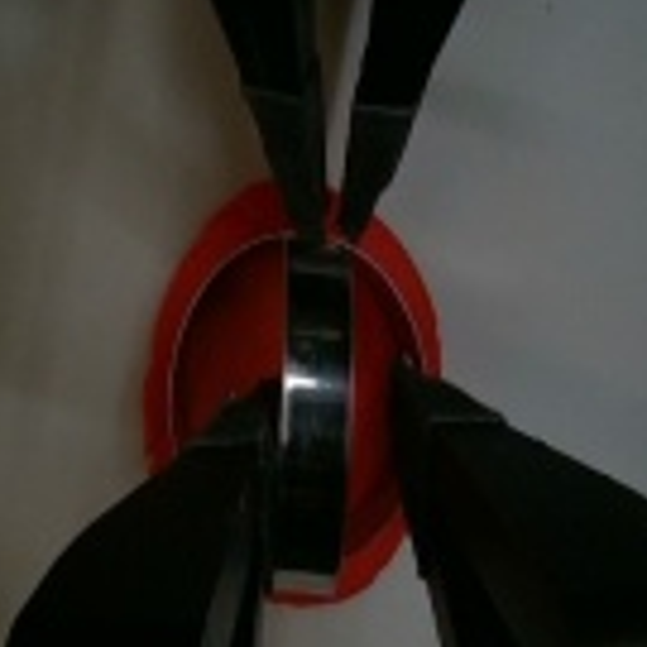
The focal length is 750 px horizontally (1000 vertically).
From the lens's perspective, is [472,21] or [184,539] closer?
[184,539]

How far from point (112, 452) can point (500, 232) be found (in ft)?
0.357

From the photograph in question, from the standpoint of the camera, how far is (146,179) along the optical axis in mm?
190

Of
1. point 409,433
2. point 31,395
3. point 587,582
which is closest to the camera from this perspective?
point 587,582

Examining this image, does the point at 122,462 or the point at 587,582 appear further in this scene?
the point at 122,462

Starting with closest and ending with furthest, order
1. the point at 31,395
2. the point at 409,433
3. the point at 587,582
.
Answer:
1. the point at 587,582
2. the point at 409,433
3. the point at 31,395

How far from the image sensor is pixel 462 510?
10.4 cm

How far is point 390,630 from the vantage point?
0.635 ft

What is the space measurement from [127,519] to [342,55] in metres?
0.129

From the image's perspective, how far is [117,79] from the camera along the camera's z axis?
190mm

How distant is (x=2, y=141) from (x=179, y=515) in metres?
0.126

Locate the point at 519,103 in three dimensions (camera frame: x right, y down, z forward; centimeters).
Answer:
(5.2, -4.4, 20.0)

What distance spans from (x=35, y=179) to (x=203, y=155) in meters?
0.043

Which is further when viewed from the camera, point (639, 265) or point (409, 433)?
point (639, 265)

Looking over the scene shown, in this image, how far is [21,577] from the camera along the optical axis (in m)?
0.185

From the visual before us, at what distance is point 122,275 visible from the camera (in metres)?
0.189

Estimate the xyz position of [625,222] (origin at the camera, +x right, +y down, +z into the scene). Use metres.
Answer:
(0.080, -0.020, 0.203)

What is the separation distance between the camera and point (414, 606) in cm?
19.4

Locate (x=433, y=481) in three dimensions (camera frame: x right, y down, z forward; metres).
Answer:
(0.017, 0.018, 0.117)

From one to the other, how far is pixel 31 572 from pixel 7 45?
0.329 feet

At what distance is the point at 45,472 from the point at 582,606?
0.482 feet

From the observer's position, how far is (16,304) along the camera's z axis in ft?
0.611

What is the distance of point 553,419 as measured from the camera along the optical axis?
0.654 ft
